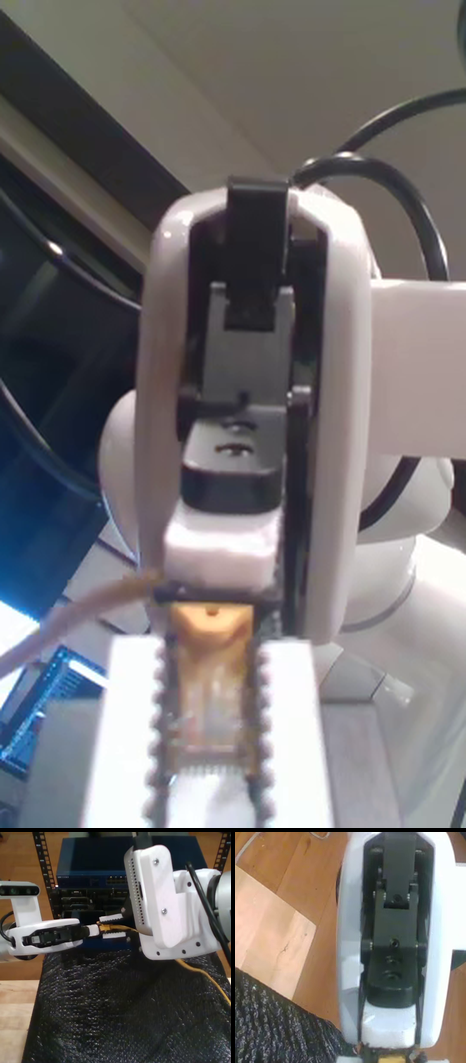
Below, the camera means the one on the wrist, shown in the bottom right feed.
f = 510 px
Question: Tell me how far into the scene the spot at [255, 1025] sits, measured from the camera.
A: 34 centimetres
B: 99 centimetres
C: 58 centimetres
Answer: C

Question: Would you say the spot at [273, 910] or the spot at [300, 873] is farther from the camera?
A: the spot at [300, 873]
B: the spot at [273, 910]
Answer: A

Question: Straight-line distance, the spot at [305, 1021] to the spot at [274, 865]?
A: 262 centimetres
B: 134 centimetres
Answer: B

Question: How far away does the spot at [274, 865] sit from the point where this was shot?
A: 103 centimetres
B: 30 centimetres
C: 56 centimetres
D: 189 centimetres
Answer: D

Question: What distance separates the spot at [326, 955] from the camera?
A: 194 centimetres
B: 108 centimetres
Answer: A

